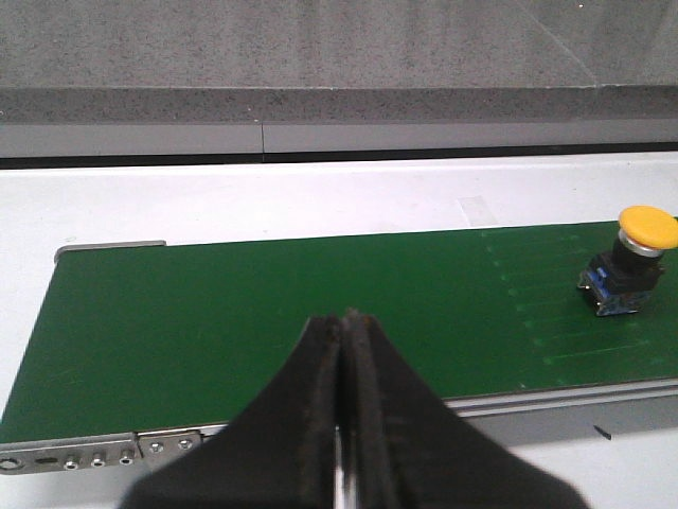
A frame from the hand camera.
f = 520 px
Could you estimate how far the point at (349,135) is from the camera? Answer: About 23.5 inches.
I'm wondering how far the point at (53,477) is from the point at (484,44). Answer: About 24.4 inches.
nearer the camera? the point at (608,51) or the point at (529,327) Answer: The point at (529,327).
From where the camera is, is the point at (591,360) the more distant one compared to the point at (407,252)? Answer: No.
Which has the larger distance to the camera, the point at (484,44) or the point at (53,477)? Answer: The point at (484,44).
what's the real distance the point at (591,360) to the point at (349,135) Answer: About 14.1 inches.
